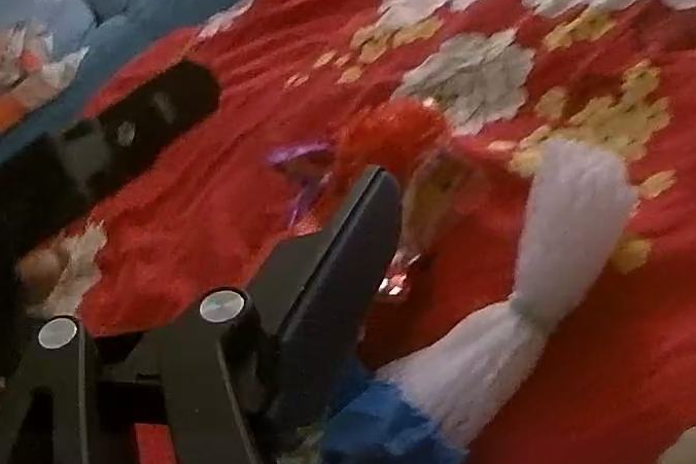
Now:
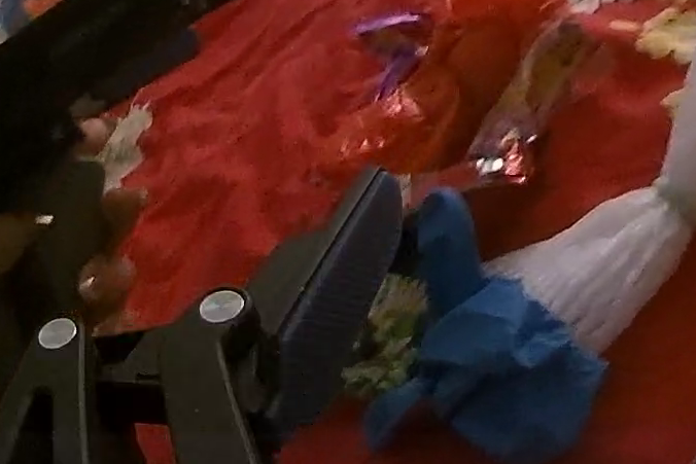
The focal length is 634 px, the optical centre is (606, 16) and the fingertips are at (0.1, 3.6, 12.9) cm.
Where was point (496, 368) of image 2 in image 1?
[374, 457]
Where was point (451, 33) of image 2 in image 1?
[347, 164]
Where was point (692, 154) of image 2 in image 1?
[534, 274]
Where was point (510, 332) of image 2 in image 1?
[382, 428]
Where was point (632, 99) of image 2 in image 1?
[506, 215]
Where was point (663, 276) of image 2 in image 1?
[521, 376]
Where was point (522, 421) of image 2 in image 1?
out of view
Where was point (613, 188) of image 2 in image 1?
[483, 299]
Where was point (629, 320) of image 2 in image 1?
[492, 414]
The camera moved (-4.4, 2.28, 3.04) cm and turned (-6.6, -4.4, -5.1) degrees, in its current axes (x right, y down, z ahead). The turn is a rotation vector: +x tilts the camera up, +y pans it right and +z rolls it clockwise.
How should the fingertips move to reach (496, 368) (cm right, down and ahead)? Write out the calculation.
Same point in image 1: (374, 457)
Lens distortion: too large to triangulate
Estimated depth ~ 14.8 cm
Right of the camera ~ -2.9 cm
Down from the camera ~ 9.4 cm
From the fingertips = (right, down, depth) - fingertips = (-2.9, 9.4, 14.8) - (0.1, 3.6, 12.9) = (-3.0, 5.8, 1.9) cm
Between the fingers? no
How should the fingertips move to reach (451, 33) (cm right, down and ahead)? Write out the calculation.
Same point in image 1: (347, 164)
Lens distortion: too large to triangulate
Estimated depth ~ 29.4 cm
Right of the camera = (x - centre x) * depth / focal length = (451 - 606) * 29.4 / 634 = -7.2 cm
Down from the camera = (y - centre y) * depth / focal length = (33 - 16) * 29.4 / 634 = 0.8 cm
From the fingertips = (right, down, depth) - fingertips = (-7.2, 0.8, 29.4) - (0.1, 3.6, 12.9) = (-7.3, -2.8, 16.5) cm
Between the fingers? no
